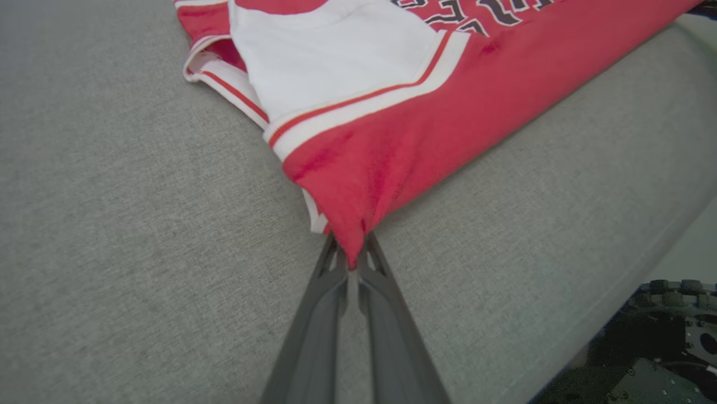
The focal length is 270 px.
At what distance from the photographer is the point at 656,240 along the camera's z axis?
149 mm

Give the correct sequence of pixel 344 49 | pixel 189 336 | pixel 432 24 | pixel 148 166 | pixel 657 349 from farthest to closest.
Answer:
pixel 657 349
pixel 432 24
pixel 344 49
pixel 148 166
pixel 189 336

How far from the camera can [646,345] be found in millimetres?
325

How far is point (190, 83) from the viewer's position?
16.7 centimetres

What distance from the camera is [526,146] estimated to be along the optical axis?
16.8 centimetres

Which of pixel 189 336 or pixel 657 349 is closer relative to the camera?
pixel 189 336

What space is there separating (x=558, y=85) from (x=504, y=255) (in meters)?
0.128

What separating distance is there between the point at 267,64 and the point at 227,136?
4.7 centimetres

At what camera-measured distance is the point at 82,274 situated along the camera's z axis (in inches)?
4.55

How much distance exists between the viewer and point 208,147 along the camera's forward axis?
14.6 cm

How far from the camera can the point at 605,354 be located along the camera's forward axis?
1.168 ft

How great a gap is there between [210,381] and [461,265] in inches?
4.74

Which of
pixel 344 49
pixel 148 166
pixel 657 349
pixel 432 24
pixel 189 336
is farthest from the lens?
pixel 657 349

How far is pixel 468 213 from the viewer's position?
14.6 cm

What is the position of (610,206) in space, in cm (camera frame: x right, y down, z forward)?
(14.8, -0.5, 15.6)

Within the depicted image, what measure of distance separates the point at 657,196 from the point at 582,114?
0.070 meters

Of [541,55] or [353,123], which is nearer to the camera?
[353,123]

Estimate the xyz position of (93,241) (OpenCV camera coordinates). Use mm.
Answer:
(-123, 13, 122)

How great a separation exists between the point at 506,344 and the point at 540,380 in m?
0.022

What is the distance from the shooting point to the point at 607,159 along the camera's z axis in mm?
171

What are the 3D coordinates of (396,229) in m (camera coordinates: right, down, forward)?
(0.019, 0.008, 0.138)
